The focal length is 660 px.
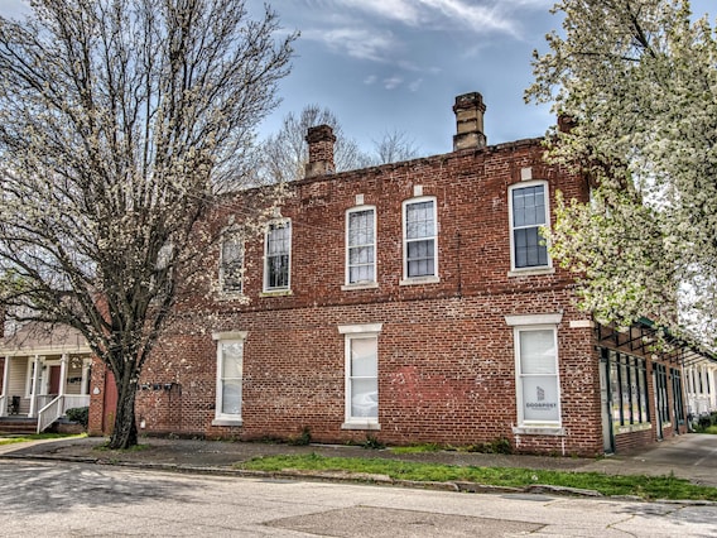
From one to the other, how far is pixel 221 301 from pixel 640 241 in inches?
499

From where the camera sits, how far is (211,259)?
1799cm

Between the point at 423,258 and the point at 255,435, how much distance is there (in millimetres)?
7073

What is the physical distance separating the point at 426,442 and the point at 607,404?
4.55 metres

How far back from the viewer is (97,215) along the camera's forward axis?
51.3ft

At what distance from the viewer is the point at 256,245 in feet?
66.3

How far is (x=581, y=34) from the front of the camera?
511 inches

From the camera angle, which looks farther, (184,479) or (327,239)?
(327,239)

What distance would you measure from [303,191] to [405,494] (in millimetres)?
11298

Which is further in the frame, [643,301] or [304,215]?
[304,215]

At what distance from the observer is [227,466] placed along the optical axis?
13.7 meters

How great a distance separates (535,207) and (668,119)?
19.2ft

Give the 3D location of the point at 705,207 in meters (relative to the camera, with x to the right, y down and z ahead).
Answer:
(5.30, -0.94, 10.20)

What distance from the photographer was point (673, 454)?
16909mm

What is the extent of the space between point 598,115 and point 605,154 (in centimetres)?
76

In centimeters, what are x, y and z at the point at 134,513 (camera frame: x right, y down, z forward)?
(-279, 304, 813)

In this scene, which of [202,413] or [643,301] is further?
[202,413]

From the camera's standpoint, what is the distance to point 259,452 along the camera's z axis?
16.2 metres

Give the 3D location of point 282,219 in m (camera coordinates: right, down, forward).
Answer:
(-2.32, -1.51, 19.87)

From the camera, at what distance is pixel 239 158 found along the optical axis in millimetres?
17369

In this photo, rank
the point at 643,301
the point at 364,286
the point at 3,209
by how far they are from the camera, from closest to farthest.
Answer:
the point at 643,301 < the point at 3,209 < the point at 364,286

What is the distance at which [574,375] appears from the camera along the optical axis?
15.2 meters

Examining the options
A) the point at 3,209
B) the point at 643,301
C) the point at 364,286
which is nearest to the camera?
the point at 643,301
